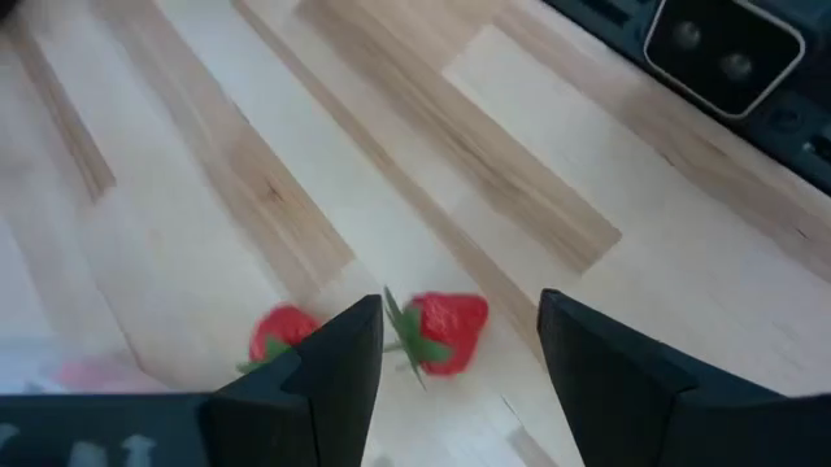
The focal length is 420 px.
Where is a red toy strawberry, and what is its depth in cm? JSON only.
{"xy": [439, 323], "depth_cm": 14.6}
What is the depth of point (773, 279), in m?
0.142
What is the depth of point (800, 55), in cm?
11.1
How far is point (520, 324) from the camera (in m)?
0.166
